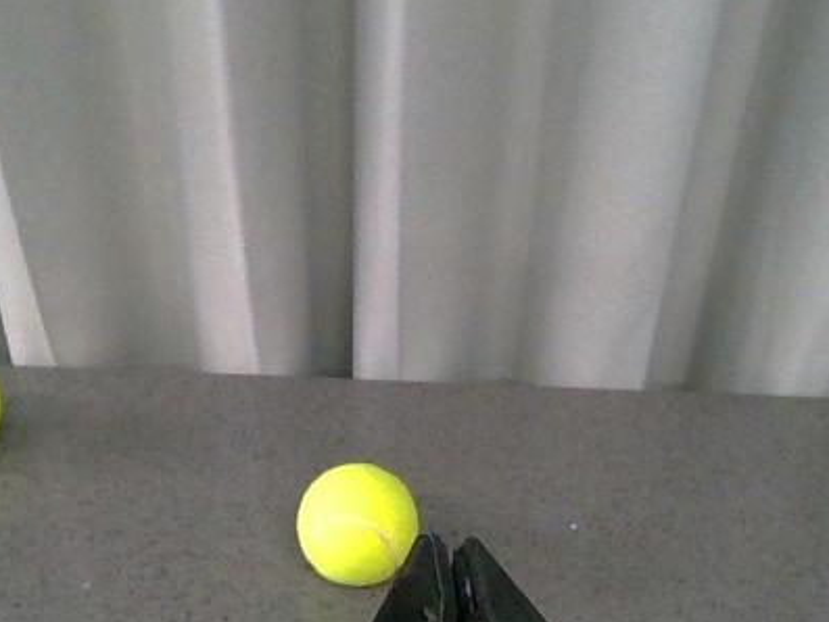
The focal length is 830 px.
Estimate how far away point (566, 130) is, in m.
0.57
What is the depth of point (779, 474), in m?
0.56
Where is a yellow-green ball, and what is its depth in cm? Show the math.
Position in the image: (360, 522)
Edges: (328, 580), (383, 469)
Size in pixels = √((383 − 328)² + (580 − 469)²) = 124 px
Physical size ≈ 6.6 cm
Distance from the camera = focal length × physical size / size in pixels = 830 × 6.6 / 124 = 44.2 cm
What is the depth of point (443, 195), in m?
0.58
